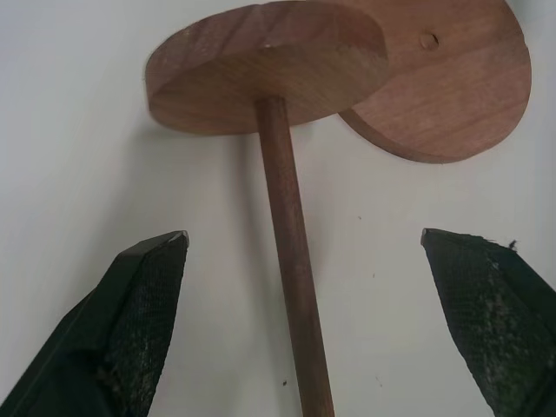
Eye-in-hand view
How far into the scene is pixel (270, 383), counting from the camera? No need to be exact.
around 15 cm
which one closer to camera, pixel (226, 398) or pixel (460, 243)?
pixel (460, 243)
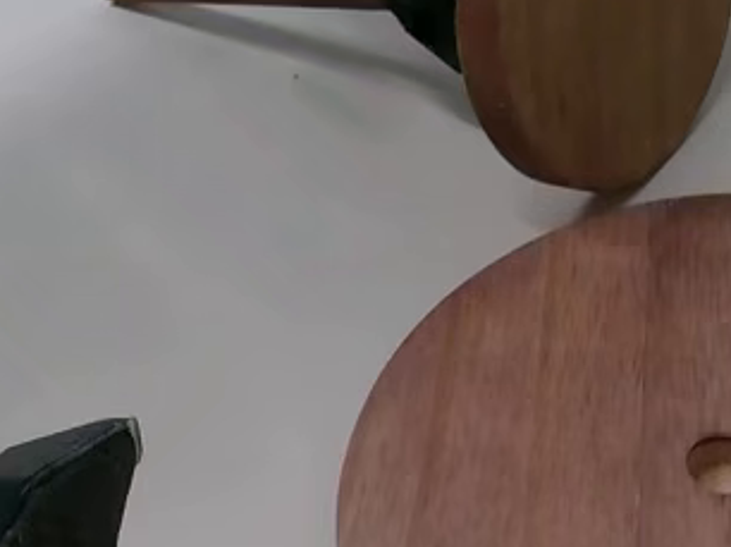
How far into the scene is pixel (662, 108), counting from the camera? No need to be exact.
around 23 cm
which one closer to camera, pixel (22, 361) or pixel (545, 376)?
pixel (545, 376)
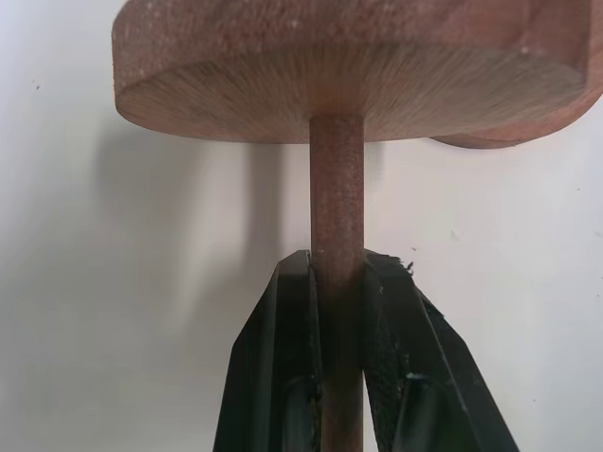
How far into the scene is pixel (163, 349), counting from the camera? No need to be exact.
around 12 cm
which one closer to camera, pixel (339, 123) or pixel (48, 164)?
pixel (339, 123)
